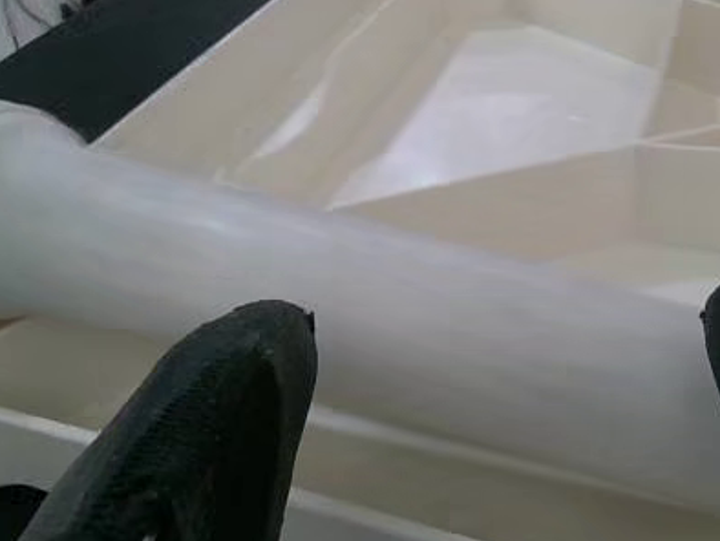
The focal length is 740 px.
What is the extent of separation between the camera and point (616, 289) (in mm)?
110

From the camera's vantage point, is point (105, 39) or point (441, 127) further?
point (105, 39)

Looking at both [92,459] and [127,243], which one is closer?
[92,459]

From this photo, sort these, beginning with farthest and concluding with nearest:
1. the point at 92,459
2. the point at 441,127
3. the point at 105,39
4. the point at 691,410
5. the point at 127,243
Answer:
the point at 105,39 → the point at 441,127 → the point at 127,243 → the point at 691,410 → the point at 92,459

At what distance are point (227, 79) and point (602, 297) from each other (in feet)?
0.618

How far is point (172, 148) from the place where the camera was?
242mm

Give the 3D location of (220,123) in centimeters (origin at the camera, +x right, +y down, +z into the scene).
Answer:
(-4.7, -5.0, 25.5)

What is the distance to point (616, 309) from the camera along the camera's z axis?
0.108 meters

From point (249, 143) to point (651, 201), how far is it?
13.7 cm

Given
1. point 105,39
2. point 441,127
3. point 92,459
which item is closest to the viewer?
point 92,459

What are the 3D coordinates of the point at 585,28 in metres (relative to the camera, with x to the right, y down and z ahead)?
(0.087, -0.093, 0.272)

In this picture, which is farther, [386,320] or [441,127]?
[441,127]

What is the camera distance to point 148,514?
0.211 ft

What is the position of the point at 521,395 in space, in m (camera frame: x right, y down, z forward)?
(0.025, 0.019, 0.111)

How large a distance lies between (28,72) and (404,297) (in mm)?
325

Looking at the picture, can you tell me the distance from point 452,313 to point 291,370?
0.114 ft

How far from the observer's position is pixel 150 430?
2.77 inches

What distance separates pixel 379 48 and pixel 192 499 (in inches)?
9.12

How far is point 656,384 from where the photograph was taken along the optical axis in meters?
0.102

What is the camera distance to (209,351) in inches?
3.21

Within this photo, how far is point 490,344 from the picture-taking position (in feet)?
0.371

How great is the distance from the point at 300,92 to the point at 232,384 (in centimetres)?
21.1

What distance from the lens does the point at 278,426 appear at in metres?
0.086
